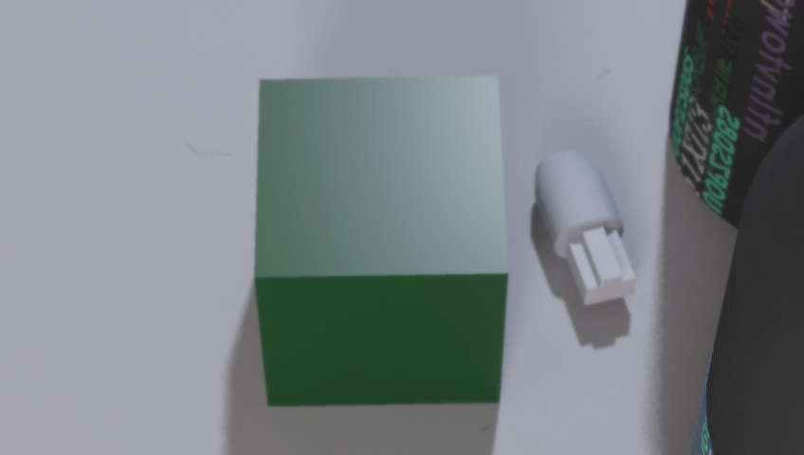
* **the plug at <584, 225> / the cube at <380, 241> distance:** 3 inches
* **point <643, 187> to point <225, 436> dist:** 5 inches
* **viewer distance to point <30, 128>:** 21 inches
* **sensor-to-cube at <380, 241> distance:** 18 inches
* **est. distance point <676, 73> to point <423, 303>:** 4 inches
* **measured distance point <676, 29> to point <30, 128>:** 6 inches
